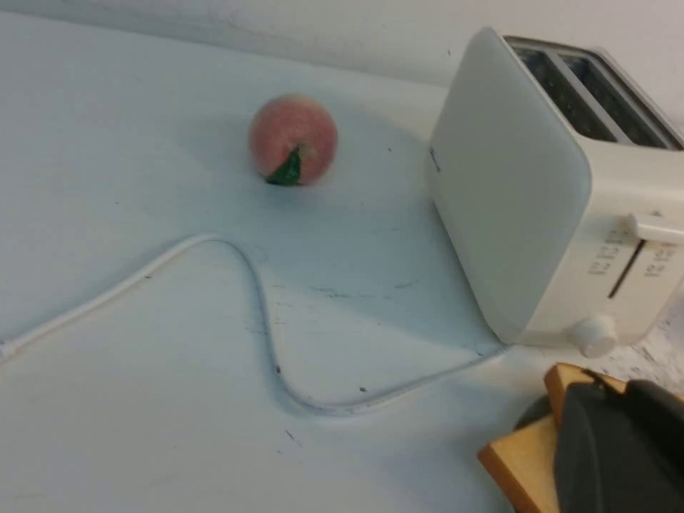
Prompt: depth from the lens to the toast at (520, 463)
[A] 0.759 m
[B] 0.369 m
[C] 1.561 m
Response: [B] 0.369 m

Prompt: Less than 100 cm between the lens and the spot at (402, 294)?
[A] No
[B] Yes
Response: [B] Yes

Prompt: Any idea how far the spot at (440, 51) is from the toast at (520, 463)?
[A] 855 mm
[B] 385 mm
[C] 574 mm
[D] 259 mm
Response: [C] 574 mm

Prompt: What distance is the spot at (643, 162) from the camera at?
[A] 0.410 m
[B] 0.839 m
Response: [A] 0.410 m

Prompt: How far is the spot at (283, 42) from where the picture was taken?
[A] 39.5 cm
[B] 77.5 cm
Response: [B] 77.5 cm

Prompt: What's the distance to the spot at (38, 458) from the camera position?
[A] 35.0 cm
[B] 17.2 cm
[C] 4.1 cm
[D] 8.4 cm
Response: [A] 35.0 cm

